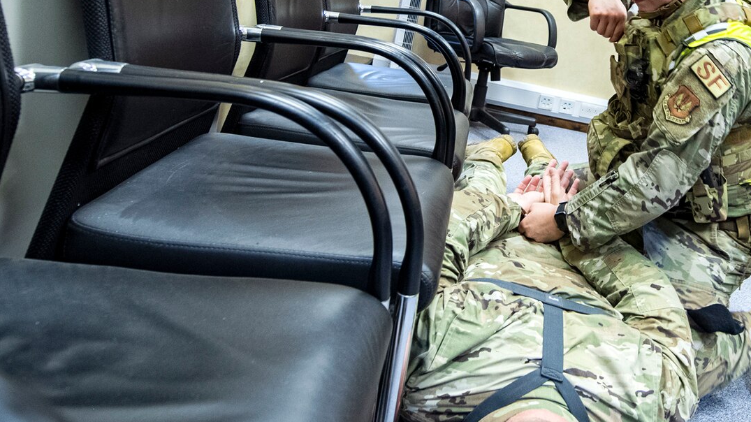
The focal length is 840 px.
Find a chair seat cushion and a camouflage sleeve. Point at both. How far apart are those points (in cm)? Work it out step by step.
Chair seat cushion: pixel (254, 215), depth ~ 101.9 cm
Camouflage sleeve: pixel (669, 144), depth ~ 151.8 cm
Offset across the image ~ 66.0 cm
Depth offset = 151.8 - 101.9 = 49.9 cm
Distance = sqrt(offset across the image**2 + depth offset**2) = sqrt(66.0**2 + 49.9**2) = 82.7 cm
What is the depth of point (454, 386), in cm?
122.3
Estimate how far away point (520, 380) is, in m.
1.204
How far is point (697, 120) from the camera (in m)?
1.496
